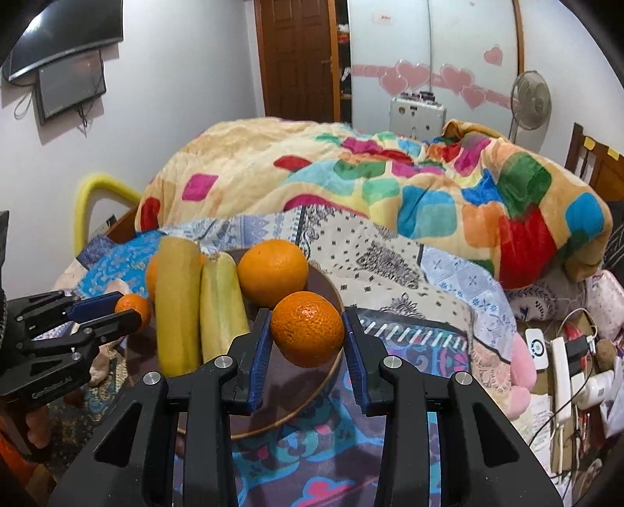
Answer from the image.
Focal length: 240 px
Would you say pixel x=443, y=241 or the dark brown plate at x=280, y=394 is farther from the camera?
pixel x=443, y=241
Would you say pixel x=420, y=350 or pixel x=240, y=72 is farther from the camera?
pixel x=240, y=72
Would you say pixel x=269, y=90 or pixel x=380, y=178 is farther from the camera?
pixel x=269, y=90
